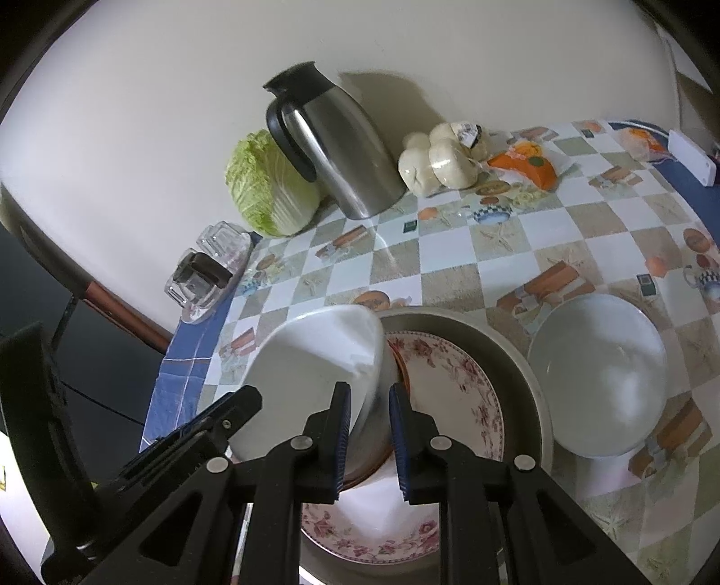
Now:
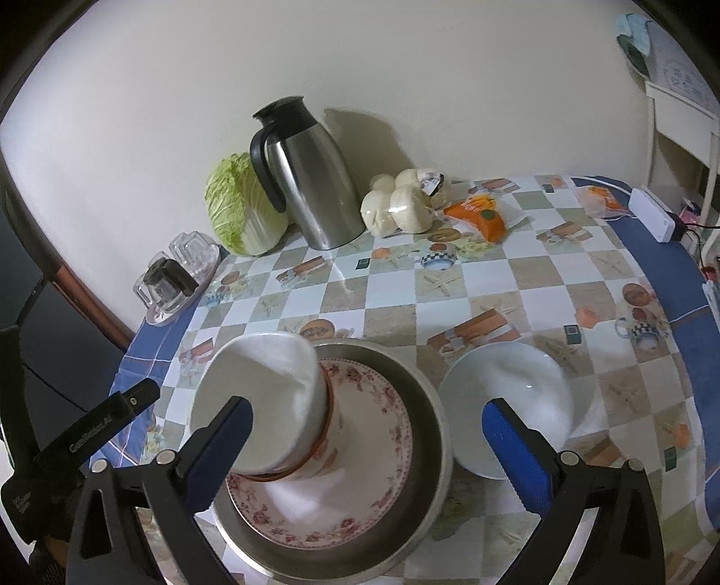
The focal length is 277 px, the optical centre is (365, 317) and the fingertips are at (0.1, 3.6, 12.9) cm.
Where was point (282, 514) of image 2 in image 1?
[349, 520]
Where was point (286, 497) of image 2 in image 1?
[355, 500]
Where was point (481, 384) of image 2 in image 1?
[570, 346]
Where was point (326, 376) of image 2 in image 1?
[394, 352]
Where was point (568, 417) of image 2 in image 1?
[663, 375]
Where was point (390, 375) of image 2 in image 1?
[466, 345]
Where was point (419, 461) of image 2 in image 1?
[514, 446]
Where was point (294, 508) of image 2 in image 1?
[364, 513]
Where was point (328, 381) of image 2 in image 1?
[398, 357]
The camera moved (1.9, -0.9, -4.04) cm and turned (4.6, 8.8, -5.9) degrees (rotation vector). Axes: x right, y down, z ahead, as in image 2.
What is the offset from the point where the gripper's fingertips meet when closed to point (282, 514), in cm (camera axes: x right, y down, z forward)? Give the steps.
In image 1: (349, 520)
Lens distortion: too large to triangulate
Depth by eye ≈ 19.1 cm
Right of the camera ≈ -7.3 cm
Down from the camera ≈ 17.3 cm
Offset = (right, down, depth) - fingertips = (-7.3, 17.3, 19.1) - (0.1, 3.6, 12.9) = (-7.4, 13.7, 6.2) cm
Would closing now pinch that exact spot? no
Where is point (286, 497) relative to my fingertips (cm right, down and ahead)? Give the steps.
In image 1: (355, 500)
Lens distortion: too large to triangulate
Depth by eye ≈ 20.3 cm
Right of the camera ≈ -7.0 cm
Down from the camera ≈ 16.1 cm
Offset = (right, down, depth) - fingertips = (-7.0, 16.1, 20.3) - (0.1, 3.6, 12.9) = (-7.1, 12.5, 7.4) cm
Would closing now pinch that exact spot? no
